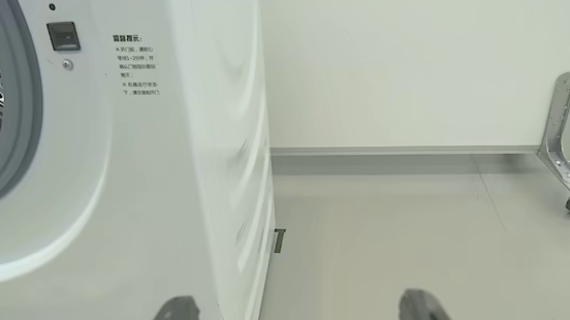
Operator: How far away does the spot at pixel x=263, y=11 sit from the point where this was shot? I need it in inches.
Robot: about 38.8 inches
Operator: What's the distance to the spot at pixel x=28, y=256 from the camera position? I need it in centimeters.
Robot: about 51.0 centimeters
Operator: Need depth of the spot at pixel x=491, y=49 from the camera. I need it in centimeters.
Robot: about 99.9 centimeters
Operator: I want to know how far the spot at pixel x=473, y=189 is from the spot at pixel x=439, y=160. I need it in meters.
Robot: about 0.139 meters
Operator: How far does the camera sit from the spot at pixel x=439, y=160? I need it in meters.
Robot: about 1.183 meters
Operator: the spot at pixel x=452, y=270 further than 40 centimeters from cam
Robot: yes
